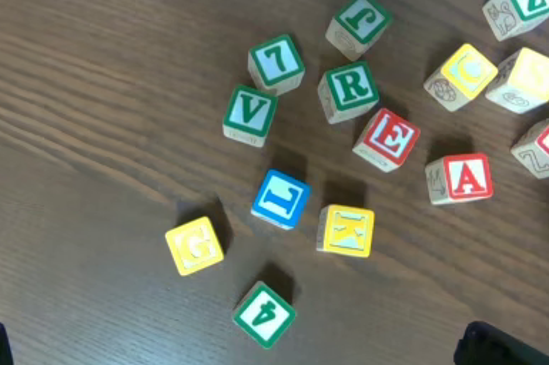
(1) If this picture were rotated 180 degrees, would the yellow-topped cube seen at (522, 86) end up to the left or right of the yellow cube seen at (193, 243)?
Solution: Left
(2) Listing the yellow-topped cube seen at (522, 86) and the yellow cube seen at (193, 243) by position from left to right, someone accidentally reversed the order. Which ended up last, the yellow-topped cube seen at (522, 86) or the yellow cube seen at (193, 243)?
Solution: The yellow cube
